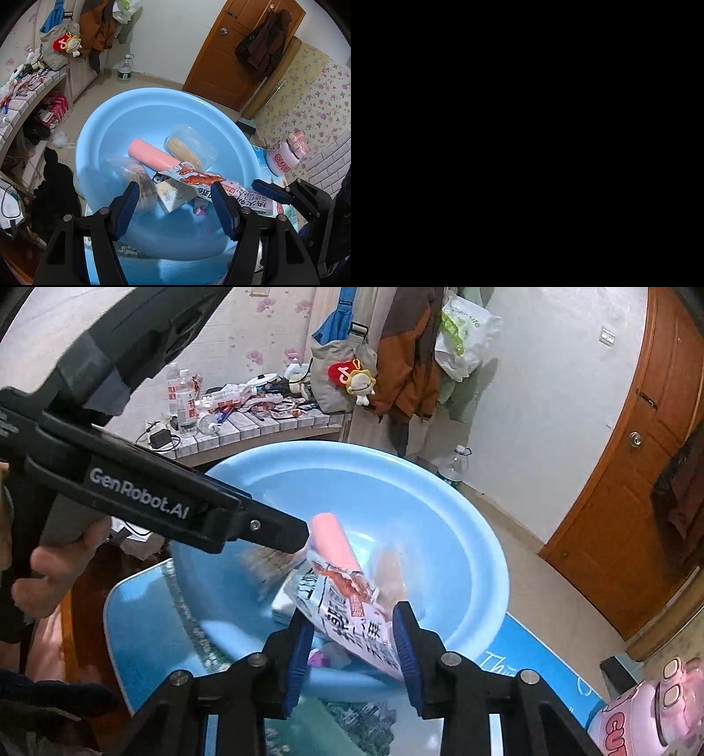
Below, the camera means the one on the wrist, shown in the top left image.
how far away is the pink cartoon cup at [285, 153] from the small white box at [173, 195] 35.6 cm
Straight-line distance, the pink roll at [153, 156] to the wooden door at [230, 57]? 152.7 cm
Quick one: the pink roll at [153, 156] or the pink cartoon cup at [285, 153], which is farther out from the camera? The pink cartoon cup
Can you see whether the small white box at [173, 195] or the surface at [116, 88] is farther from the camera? The surface at [116, 88]
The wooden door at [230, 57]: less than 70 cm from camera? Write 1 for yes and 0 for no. 0
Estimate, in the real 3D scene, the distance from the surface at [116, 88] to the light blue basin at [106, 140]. 129.2 cm
